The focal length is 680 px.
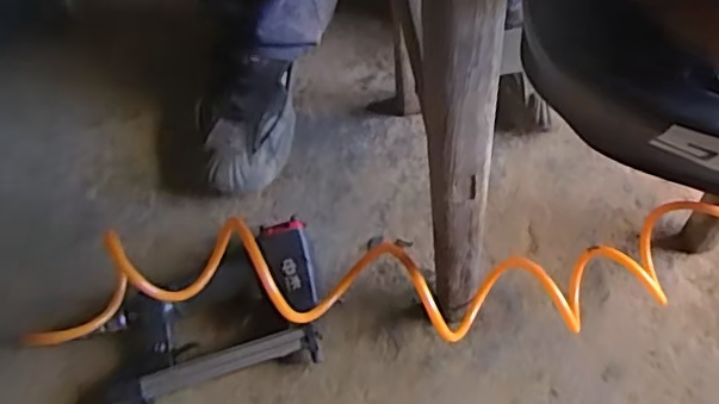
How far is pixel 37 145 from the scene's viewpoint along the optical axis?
843 mm

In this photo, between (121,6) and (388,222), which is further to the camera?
(121,6)

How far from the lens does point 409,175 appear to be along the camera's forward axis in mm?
768

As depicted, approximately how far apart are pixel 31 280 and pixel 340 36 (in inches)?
16.73

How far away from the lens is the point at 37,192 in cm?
80.5

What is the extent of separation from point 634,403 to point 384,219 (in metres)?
0.32

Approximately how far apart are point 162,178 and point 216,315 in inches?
6.55

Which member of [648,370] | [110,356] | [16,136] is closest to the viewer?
[648,370]

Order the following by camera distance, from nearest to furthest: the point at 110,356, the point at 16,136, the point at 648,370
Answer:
the point at 648,370
the point at 110,356
the point at 16,136

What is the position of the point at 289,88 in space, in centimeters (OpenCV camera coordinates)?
(-7.7, -13.0, 80.1)

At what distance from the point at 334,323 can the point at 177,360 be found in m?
0.15

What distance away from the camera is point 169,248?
0.77 metres

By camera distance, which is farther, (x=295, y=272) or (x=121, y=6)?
(x=121, y=6)

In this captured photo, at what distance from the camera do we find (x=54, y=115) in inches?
33.85

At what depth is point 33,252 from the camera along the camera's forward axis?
2.586ft

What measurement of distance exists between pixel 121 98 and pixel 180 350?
1.042ft

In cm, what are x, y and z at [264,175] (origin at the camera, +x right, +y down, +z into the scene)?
(-10.0, -2.9, 77.3)

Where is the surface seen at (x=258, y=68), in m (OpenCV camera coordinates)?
(-0.105, -0.144, 0.759)

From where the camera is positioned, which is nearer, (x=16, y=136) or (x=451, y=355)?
(x=451, y=355)

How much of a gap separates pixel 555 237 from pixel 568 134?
12.1 cm

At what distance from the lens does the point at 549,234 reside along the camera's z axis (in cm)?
72.5

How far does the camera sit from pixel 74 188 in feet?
2.65

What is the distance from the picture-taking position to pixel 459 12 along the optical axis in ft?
1.03
